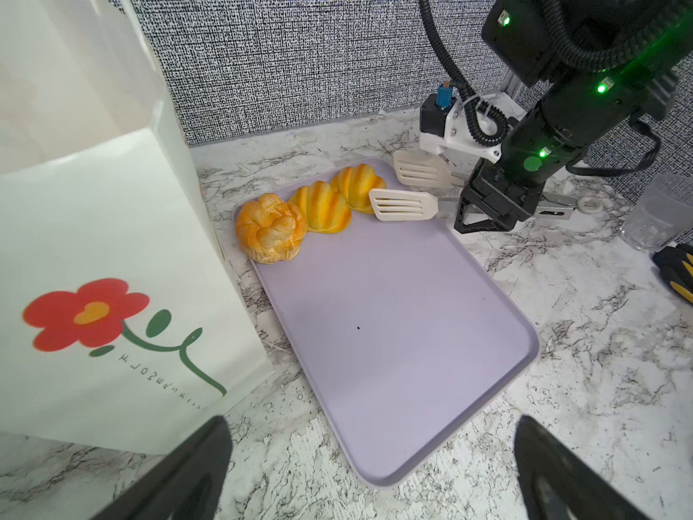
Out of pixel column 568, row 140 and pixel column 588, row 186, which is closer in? Pixel column 568, row 140, it seems.
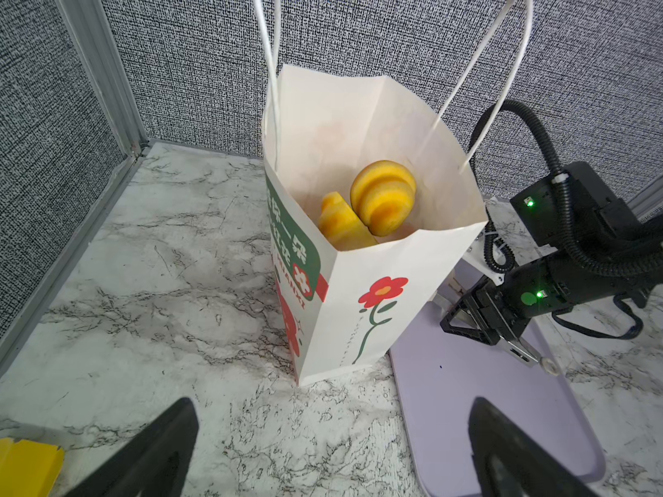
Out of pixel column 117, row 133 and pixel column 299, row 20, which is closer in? Pixel column 299, row 20, it seems.
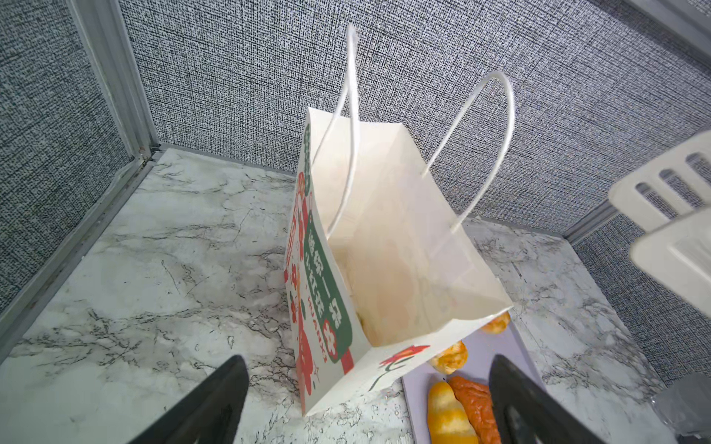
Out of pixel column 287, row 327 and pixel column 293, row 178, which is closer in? Pixel column 287, row 327, it seems.
